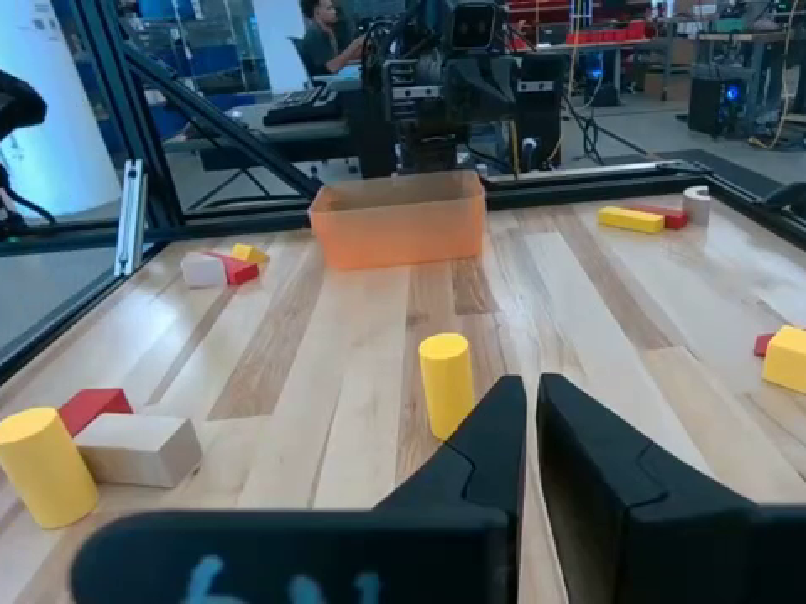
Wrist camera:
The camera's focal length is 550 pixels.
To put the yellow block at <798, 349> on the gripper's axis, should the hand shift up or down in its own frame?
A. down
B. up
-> A
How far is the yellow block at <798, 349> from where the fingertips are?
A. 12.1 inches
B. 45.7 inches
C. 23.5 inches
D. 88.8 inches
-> A
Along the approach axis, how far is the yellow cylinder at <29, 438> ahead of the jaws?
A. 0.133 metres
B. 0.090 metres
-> A
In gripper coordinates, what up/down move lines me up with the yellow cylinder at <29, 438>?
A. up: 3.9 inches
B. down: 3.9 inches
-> B
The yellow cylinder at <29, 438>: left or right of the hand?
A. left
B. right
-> A
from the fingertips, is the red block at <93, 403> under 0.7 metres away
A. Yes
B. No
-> A
